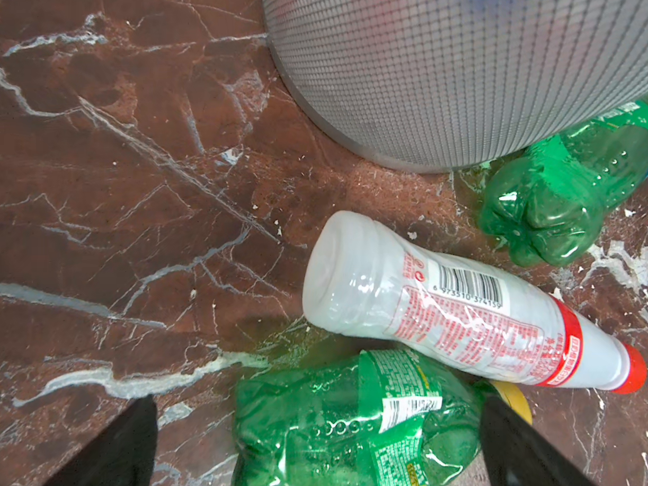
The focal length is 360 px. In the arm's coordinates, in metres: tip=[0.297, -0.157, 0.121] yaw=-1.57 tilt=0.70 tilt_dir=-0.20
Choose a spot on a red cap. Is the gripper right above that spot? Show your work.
Red cap: pixel (635, 372)
Spot straight below the gripper: (280, 356)
Gap right in the picture ~ 0.202 m
Gap up in the picture ~ -0.009 m
Picture right, in the arm's axes = (cos(yaw), sin(yaw)) = (cos(-1.57), sin(-1.57)) = (0.001, -1.000)
Picture up, in the arm's axes = (-sin(yaw), cos(yaw)) = (1.000, 0.001)
Move = gap right * picture right + gap up * picture up = 0.202 * (0.001, -1.000) + (-0.009) * (1.000, 0.001) = (-0.009, -0.202) m
Goal = tip + move = (0.297, -0.157) + (-0.009, -0.202) = (0.288, -0.359) m
Length of the move = sqrt((-0.009)**2 + (-0.202)**2) = 0.202 m
Lined up (within 0.02 m)? 0.202 >= 0.02, so no
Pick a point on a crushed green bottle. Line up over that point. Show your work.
Crushed green bottle: pixel (339, 439)
Spot straight below the gripper: (280, 356)
Gap right in the picture ~ 0.024 m
Gap up in the picture ~ -0.027 m
Picture right, in the arm's axes = (cos(yaw), sin(yaw)) = (cos(-1.57), sin(-1.57)) = (0.001, -1.000)
Picture up, in the arm's axes = (-sin(yaw), cos(yaw)) = (1.000, 0.001)
Move = gap right * picture right + gap up * picture up = 0.024 * (0.001, -1.000) + (-0.027) * (1.000, 0.001) = (-0.027, -0.024) m
Goal = tip + move = (0.297, -0.157) + (-0.027, -0.024) = (0.270, -0.181) m
Length of the move = sqrt((-0.027)**2 + (-0.024)**2) = 0.036 m
Lined up already (within 0.02 m)? 0.036 >= 0.02, so no
